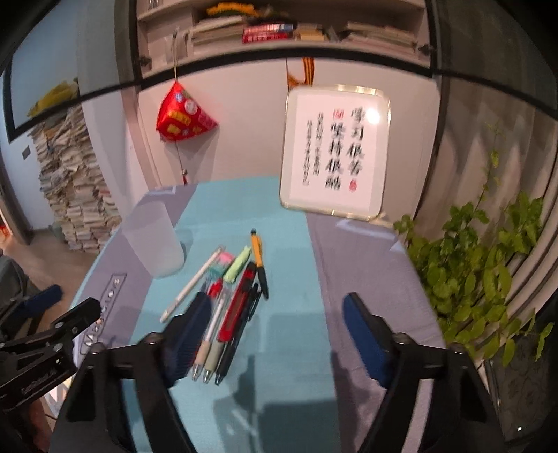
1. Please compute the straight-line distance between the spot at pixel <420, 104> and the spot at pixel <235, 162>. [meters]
0.693 meters.
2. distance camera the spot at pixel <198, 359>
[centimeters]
19.8 centimeters.
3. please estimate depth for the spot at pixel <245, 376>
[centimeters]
18.8 centimeters.
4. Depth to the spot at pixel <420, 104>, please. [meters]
0.505 meters.
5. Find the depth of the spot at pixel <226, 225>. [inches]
15.1 inches.
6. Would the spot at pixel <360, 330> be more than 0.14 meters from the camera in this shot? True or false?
False.
